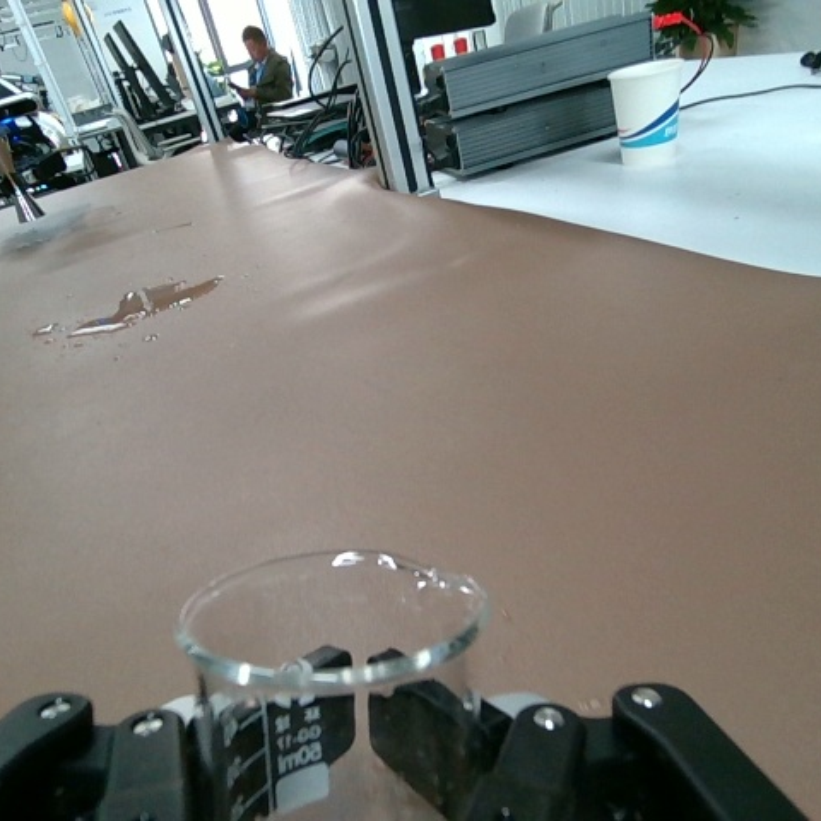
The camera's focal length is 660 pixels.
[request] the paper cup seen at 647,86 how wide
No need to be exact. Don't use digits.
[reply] fifty-seven millimetres
